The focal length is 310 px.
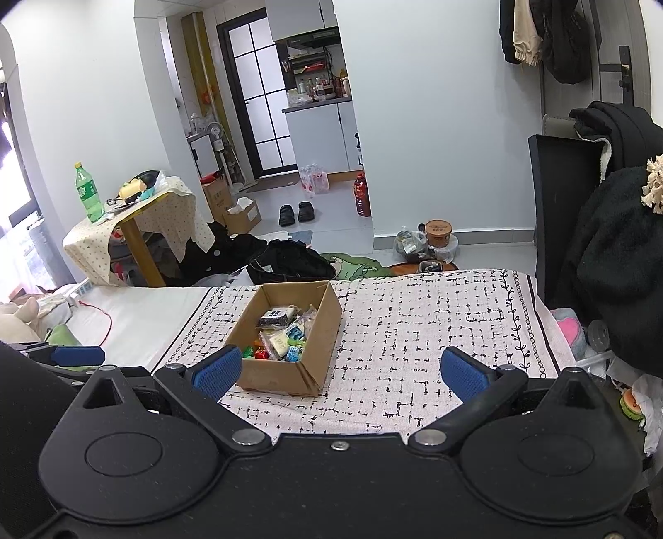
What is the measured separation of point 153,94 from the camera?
1.352 m

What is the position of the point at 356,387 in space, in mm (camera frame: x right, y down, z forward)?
(26, 180, 470)

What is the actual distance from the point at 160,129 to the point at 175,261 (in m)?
0.793

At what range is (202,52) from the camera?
2432mm

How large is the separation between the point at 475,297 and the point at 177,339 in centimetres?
66.0

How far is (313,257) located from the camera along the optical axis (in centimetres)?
146.5

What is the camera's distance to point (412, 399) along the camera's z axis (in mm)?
429

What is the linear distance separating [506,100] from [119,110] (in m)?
2.125

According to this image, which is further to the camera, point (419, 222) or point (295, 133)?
point (295, 133)

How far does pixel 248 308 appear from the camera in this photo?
56.6 cm

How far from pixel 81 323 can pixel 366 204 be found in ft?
5.526

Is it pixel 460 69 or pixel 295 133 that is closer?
pixel 460 69

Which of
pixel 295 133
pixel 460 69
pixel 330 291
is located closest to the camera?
pixel 330 291

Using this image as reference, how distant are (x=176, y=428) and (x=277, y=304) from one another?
0.568 metres

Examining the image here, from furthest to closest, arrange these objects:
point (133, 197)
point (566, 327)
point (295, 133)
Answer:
point (295, 133)
point (133, 197)
point (566, 327)

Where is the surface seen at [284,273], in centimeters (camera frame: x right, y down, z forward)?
(-24.2, -0.2, 132.8)

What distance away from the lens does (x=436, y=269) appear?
3.945ft

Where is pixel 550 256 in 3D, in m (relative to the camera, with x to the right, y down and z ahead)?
(0.353, -0.029, 0.435)

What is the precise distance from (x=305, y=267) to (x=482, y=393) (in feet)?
4.391

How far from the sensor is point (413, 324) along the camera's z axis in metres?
0.549

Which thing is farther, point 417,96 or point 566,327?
point 417,96

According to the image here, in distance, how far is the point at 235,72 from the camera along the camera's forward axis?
2657mm

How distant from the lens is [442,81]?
1124 mm
